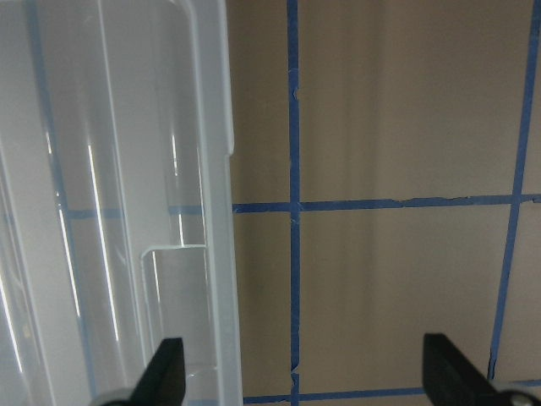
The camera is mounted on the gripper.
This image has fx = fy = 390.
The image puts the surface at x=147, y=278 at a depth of 42.1 centimetres.
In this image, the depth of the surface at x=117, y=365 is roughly 44.7 centimetres.
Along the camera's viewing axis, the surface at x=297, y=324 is 44.5 centimetres out.
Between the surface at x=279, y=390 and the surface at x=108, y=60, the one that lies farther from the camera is the surface at x=279, y=390.
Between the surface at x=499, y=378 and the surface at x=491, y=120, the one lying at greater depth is the surface at x=499, y=378.
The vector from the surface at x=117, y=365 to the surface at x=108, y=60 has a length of 32.9 centimetres.
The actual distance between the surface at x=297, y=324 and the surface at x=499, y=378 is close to 26.4 centimetres.
